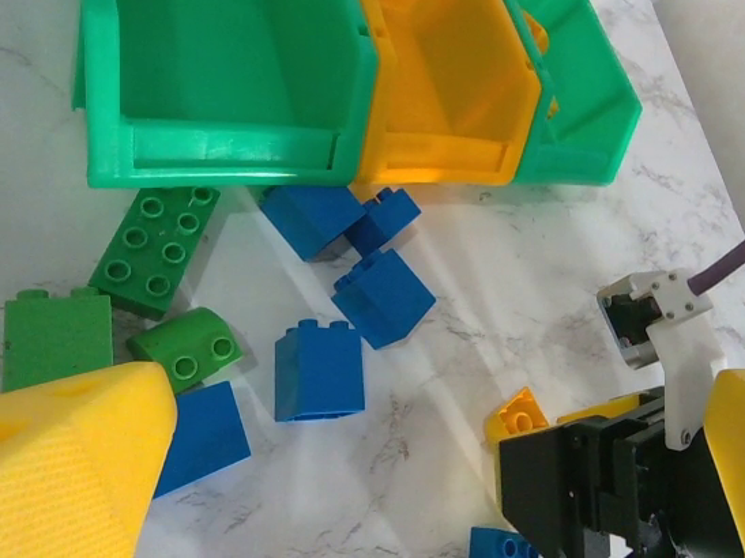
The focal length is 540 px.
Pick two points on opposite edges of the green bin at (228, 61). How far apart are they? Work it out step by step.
Physical size: about 12.1 cm
Edge pixels: (79, 46), (372, 42)
Size in the image = sqrt((372 - 79)^2 + (46 - 42)^2) = 293 px
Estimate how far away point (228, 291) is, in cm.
25.9
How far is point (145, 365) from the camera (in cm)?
8.7
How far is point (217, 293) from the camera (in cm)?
25.6
